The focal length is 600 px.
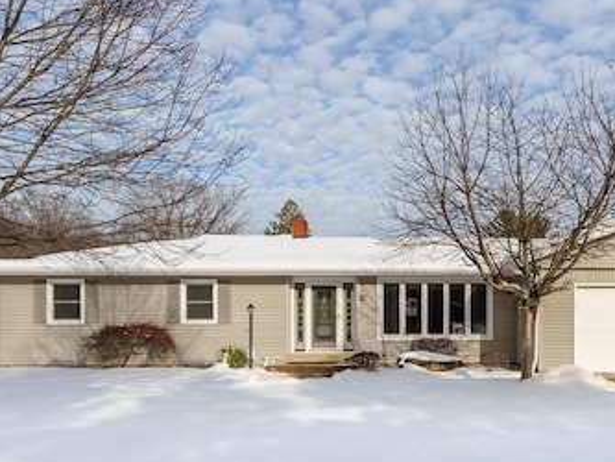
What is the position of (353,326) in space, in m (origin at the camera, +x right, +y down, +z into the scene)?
(1.13, 2.30, 14.38)

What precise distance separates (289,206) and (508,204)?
30500 mm

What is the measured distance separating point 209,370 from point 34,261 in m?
5.11

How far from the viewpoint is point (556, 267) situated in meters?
9.97

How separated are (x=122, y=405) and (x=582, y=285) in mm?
9534

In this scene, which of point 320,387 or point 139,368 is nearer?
point 320,387

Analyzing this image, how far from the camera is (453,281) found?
13.9 meters

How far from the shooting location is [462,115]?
10820mm

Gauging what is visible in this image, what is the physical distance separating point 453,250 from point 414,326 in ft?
6.78

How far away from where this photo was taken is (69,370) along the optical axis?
14.1m

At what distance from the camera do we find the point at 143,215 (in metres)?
7.22

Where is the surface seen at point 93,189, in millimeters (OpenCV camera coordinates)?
(-2239, -418, 7000)

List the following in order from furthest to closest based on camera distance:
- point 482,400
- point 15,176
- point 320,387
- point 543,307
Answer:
point 543,307, point 320,387, point 482,400, point 15,176

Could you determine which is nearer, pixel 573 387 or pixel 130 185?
pixel 130 185

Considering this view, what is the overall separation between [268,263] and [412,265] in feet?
11.0

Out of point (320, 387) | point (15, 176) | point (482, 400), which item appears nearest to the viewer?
point (15, 176)

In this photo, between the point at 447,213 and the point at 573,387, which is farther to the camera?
the point at 447,213

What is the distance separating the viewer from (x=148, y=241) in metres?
7.59

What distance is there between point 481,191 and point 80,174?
6772 mm

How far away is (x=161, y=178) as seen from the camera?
278 inches

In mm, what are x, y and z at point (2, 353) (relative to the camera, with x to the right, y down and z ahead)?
(-7056, 2957, 15390)

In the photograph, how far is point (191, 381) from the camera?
1145cm

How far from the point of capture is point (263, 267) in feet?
46.4
